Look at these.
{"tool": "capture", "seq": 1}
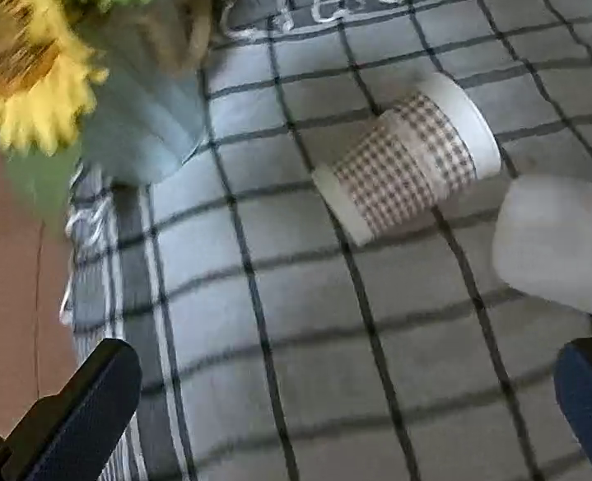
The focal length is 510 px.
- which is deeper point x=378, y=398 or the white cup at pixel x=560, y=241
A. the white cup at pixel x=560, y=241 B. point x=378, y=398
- B
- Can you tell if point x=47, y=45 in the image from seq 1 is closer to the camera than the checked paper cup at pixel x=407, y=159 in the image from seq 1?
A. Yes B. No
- A
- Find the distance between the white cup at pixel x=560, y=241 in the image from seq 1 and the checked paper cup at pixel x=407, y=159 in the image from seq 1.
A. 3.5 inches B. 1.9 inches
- A
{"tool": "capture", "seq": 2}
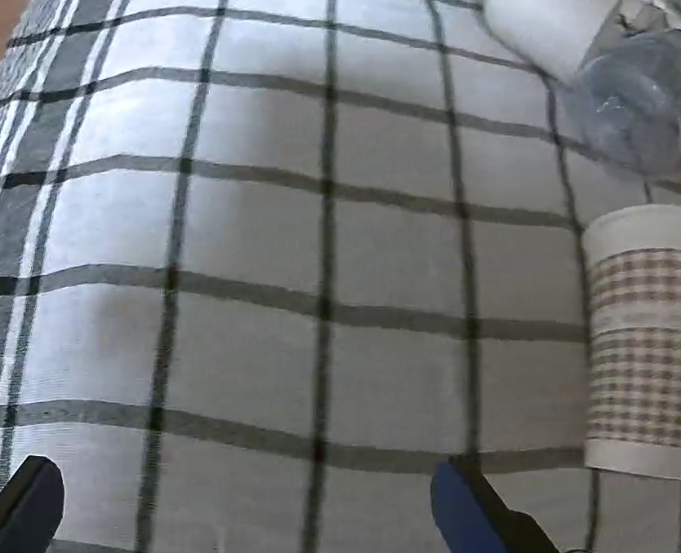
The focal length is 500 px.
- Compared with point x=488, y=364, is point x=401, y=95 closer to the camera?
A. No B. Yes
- A
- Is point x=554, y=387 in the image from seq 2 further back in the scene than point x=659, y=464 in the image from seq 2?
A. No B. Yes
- B
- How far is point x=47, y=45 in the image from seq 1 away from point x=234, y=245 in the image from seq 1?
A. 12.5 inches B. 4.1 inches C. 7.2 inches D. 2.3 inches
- C
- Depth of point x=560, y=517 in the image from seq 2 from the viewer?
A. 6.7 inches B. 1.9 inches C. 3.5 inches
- A
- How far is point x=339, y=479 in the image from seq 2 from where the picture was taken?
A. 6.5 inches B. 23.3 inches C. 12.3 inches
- A
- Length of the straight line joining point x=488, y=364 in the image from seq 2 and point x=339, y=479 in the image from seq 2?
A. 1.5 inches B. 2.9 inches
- B
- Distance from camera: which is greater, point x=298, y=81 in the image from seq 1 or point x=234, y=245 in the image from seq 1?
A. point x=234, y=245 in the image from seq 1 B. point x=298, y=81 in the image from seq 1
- B
